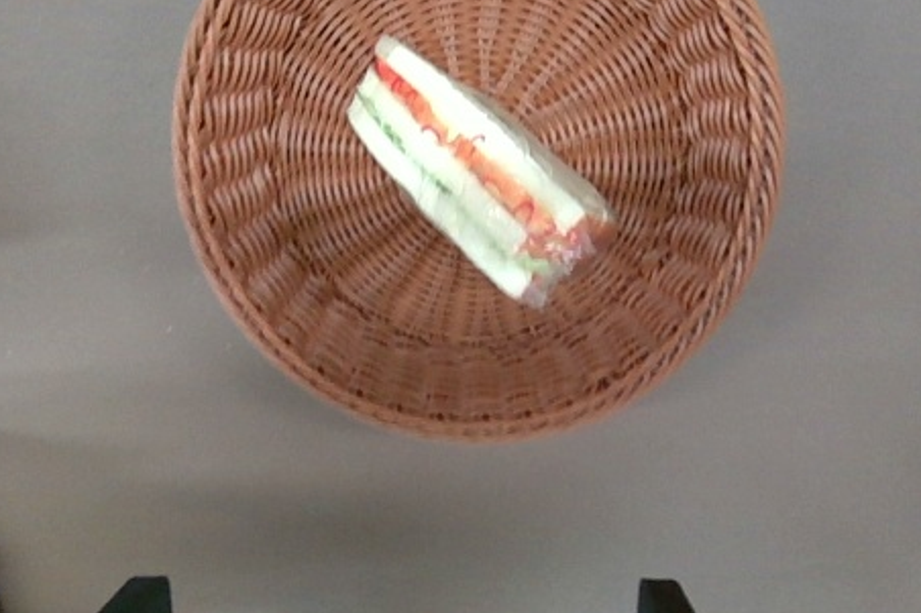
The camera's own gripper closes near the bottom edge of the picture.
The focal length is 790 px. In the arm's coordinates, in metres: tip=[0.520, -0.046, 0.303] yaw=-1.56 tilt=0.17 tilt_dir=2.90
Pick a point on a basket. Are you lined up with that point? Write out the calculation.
Basket: pixel (284, 306)
Spot straight below the gripper: (466, 263)
Gap right in the image ≈ -0.098 m
Gap up in the image ≈ -0.019 m
Image right, in the arm's axes = (cos(yaw), sin(yaw)) = (cos(-1.56), sin(-1.56)) = (0.011, -1.000)
Image up, in the arm's axes = (-sin(yaw), cos(yaw)) = (1.000, 0.011)
Move = gap right · image right + gap up · image up = -0.098 · (0.011, -1.000) + (-0.019) · (1.000, 0.011) = (-0.020, 0.098) m
Goal = tip + move = (0.520, -0.046) + (-0.020, 0.098) = (0.500, 0.052) m
Distance to move = √((-0.020)² + 0.098²) = 0.100 m
Lined up (within 0.02 m)? 0.100 ≥ 0.02, so no
